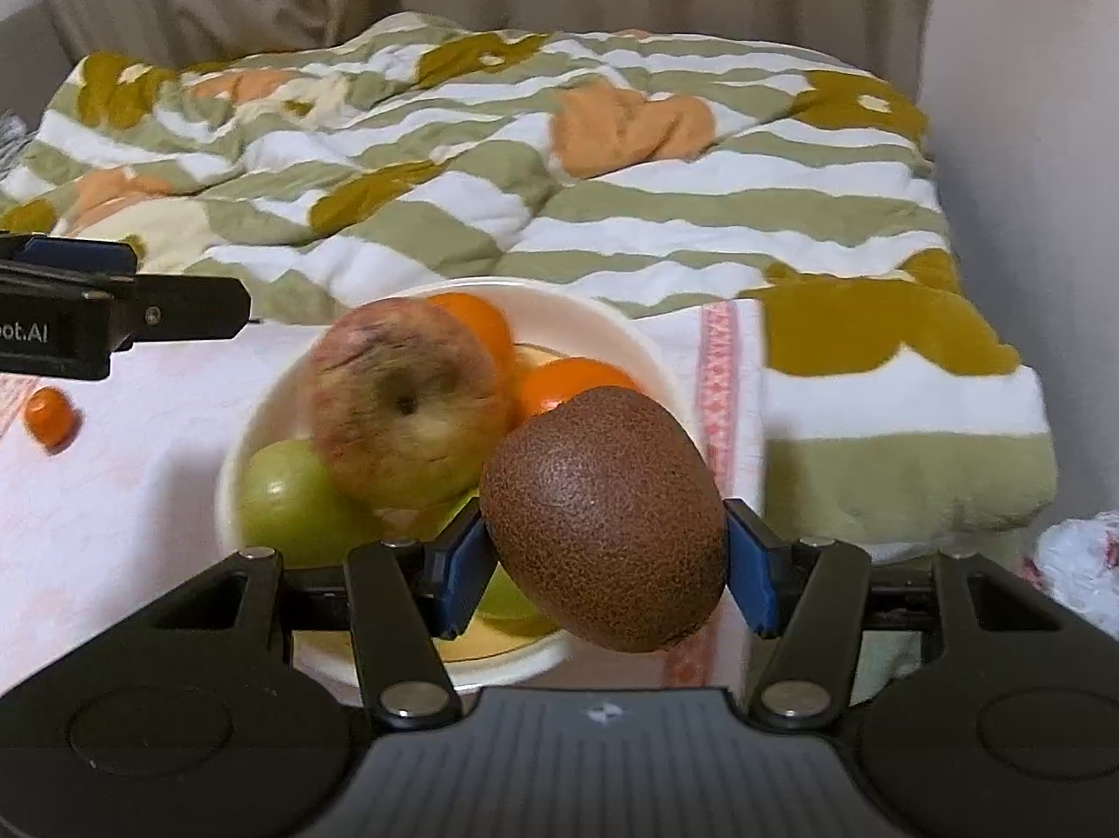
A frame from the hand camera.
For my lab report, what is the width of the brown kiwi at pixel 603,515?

4.5 cm.

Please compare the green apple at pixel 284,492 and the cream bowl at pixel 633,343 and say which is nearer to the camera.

The green apple.

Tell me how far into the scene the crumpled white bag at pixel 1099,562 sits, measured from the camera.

45.8 cm.

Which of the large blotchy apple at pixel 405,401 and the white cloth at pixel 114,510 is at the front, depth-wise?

The large blotchy apple.

